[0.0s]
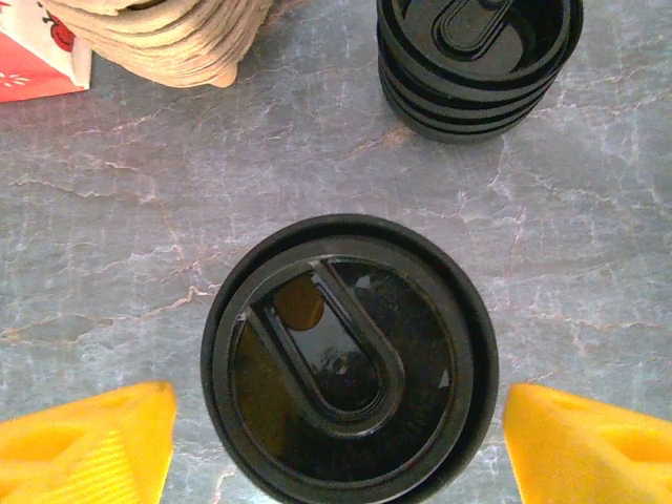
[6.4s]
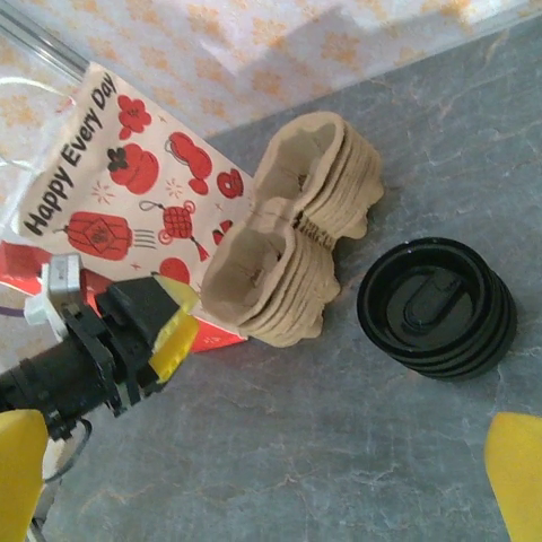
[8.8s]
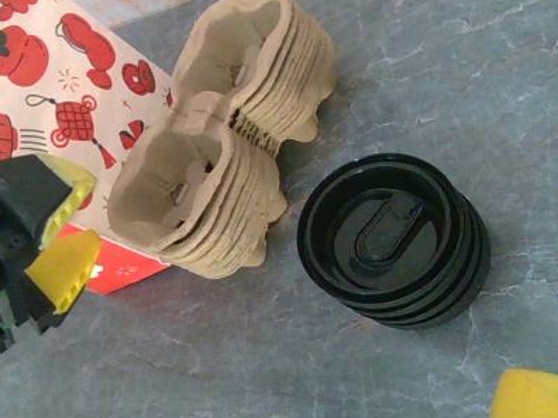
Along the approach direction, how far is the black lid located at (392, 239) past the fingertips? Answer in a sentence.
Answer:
The along-axis distance from the fingertips to the black lid located at (392, 239) works out to 194 mm.
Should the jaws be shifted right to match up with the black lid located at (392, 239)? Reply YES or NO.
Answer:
YES
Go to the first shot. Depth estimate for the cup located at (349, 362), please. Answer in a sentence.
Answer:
Looking through the camera, the cup located at (349, 362) is about 115 mm away.
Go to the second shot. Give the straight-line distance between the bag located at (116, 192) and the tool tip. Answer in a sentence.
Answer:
Measured at the fingertips, my distance to the bag located at (116, 192) is 379 mm.
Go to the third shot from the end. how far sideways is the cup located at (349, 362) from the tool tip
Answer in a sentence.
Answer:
In the left-right direction, the cup located at (349, 362) is displaced from the claw by 2 mm right.
